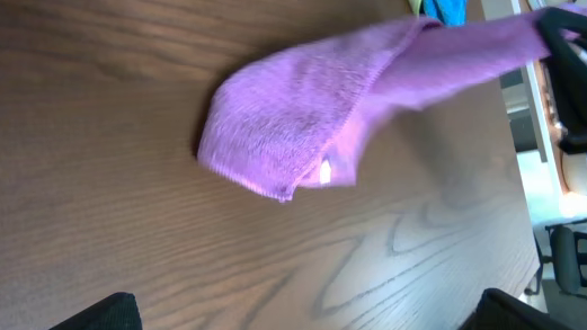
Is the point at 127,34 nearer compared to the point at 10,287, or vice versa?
the point at 10,287

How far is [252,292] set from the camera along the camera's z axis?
0.299 m

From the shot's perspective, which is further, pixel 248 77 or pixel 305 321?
pixel 305 321

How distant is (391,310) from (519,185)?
57.4 cm

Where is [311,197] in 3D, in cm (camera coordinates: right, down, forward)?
(1.8, 3.3, 36.2)

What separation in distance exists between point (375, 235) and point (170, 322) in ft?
0.823

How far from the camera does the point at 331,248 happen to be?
0.369 meters

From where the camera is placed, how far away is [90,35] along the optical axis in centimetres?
24.9

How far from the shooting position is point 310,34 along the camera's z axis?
1.316 feet

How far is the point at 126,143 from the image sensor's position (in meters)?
0.253

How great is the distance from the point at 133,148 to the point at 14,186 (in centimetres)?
7.1

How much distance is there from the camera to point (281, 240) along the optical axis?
0.328 metres

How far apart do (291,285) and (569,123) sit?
25.1 cm

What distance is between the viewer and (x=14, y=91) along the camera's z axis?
21.5 cm

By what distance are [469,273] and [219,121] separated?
49.1 centimetres

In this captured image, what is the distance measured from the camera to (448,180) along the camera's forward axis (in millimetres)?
571

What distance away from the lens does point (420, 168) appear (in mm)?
518

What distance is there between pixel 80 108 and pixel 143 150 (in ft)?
0.152

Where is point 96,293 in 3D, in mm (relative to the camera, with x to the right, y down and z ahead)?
(-122, 80, 224)

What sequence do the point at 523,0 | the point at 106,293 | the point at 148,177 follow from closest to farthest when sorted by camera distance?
the point at 106,293 → the point at 148,177 → the point at 523,0

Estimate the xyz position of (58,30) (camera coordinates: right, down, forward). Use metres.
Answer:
(-0.149, -0.085, 0.236)

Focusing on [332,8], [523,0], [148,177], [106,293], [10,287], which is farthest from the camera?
[523,0]
